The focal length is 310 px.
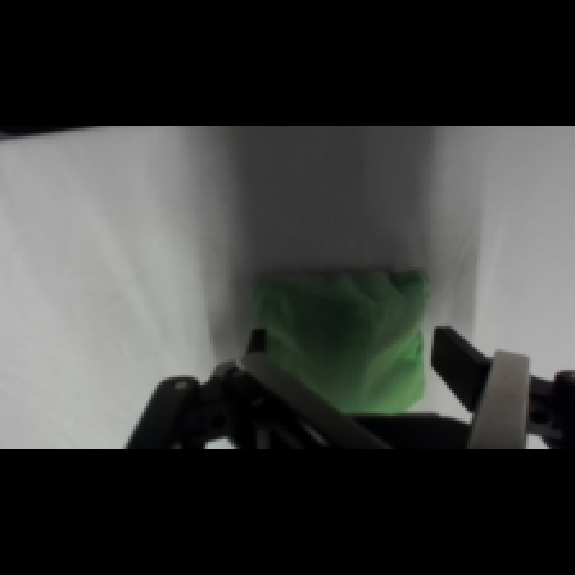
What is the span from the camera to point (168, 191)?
0.522ft

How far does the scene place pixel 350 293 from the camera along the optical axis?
13.8 centimetres

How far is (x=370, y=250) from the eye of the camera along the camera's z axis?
0.17 meters

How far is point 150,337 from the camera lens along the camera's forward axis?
0.589ft

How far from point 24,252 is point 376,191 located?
18.9 cm

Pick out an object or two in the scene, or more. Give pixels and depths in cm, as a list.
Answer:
- green triangle [340, 337]: 13.8 cm

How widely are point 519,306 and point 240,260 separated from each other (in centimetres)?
16.1

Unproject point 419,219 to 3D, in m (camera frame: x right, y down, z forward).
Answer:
(0.069, -0.038, 0.164)

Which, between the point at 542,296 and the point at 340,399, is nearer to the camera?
the point at 340,399

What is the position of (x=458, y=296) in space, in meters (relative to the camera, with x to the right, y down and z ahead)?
(0.096, 0.003, 0.175)

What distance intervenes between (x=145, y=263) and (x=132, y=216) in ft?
0.08

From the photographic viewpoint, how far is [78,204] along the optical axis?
0.16 metres

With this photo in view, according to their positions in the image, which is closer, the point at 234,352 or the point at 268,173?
the point at 268,173

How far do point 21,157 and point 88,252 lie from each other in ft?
0.18

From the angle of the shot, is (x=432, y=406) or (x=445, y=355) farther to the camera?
(x=432, y=406)

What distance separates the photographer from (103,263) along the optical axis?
0.17 meters

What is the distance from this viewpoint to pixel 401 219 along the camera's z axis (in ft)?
0.54

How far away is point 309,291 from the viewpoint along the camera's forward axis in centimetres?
14.5
